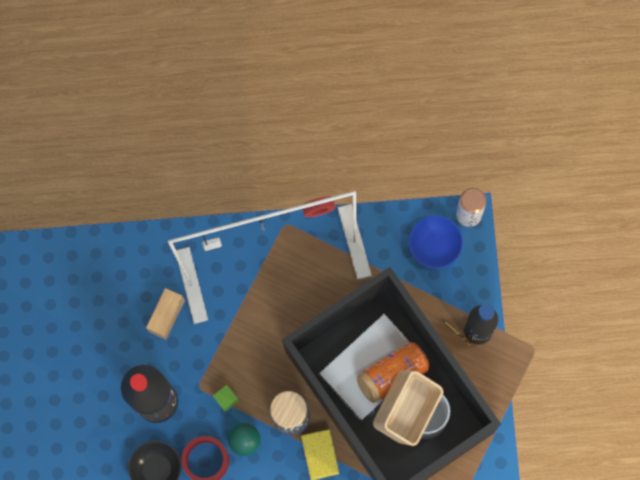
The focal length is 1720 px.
Operator: camera to the jar at x=388, y=370 distance pls
Report lengths in m. Answer in JSON.
Robot: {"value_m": 3.41}
Operator: Could you work out the distance between the bowl at x=436, y=242 and the jar at x=388, y=370, in m? Answer in JSON.
Robot: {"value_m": 0.34}
Operator: Compute the depth of the bowl at x=436, y=242 in camera coordinates. Report lengths in m. Answer in JSON.
Robot: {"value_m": 3.60}
Operator: Estimate the distance from the camera to pixel x=194, y=148. Report lengths in m. Answer in JSON.
Robot: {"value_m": 4.40}
